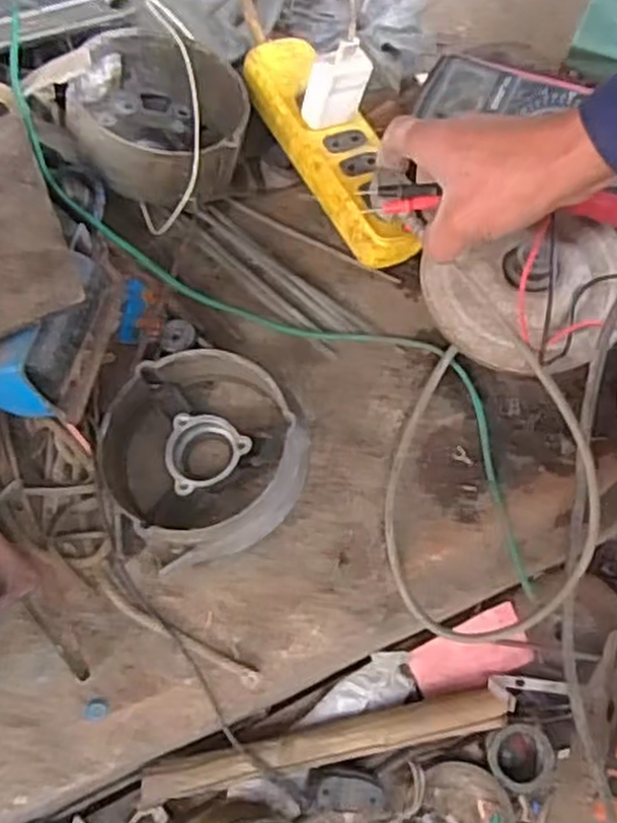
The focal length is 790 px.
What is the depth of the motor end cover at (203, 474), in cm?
48.9
